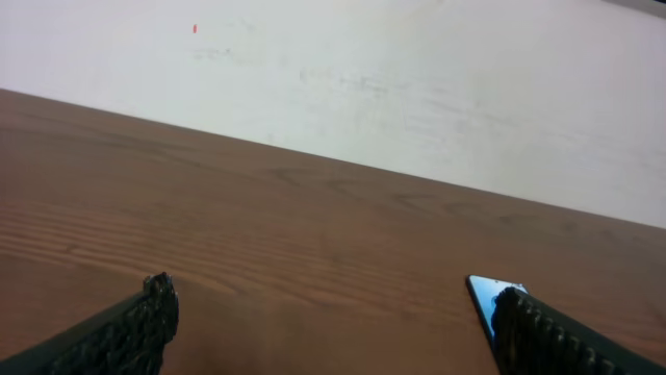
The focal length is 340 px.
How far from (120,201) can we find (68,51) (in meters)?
0.337

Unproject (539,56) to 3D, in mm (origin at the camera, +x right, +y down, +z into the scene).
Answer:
(337, -217, 552)

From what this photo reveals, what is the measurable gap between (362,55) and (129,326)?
1.777ft

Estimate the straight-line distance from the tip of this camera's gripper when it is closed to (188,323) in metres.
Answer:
0.231

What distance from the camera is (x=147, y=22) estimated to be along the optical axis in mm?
523

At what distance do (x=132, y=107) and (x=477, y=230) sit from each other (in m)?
0.612

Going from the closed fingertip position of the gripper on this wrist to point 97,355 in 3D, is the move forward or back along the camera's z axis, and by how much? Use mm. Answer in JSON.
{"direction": "back", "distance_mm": 27}

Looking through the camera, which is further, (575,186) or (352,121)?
(575,186)

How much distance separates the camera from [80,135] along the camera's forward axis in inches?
19.34

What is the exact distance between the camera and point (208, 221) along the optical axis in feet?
1.295

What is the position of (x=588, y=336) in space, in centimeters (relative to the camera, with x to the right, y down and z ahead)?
(5.1, 3.0, 6.7)

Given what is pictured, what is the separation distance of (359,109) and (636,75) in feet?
1.550

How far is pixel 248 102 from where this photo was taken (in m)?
0.581

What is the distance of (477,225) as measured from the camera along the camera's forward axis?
542mm

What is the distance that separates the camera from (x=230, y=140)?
1.959 feet

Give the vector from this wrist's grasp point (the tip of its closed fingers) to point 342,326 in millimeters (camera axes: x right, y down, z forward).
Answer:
(8, 94, 216)

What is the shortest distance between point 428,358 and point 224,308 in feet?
0.614

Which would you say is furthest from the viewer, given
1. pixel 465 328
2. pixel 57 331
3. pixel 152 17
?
pixel 152 17

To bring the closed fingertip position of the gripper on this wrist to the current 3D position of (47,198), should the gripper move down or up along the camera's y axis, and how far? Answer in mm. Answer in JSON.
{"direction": "up", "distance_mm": 23}

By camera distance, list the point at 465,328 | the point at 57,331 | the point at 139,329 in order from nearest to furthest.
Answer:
the point at 139,329, the point at 57,331, the point at 465,328

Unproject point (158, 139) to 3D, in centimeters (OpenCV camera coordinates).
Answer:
(-28.3, -7.9, 53.8)

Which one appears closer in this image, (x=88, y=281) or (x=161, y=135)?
(x=88, y=281)

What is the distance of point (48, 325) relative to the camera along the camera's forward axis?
0.249m

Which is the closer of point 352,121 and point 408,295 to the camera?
point 408,295

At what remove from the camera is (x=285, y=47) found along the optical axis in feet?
1.779

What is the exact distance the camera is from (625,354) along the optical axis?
0.061 metres

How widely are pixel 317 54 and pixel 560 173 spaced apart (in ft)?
1.678
